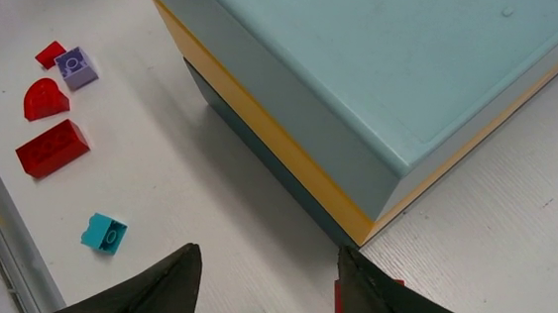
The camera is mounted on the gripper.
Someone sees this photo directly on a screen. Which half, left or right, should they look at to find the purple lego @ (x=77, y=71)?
left
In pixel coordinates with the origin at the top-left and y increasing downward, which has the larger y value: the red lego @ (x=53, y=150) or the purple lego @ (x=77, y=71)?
the red lego
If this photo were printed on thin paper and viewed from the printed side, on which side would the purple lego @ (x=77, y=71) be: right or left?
left
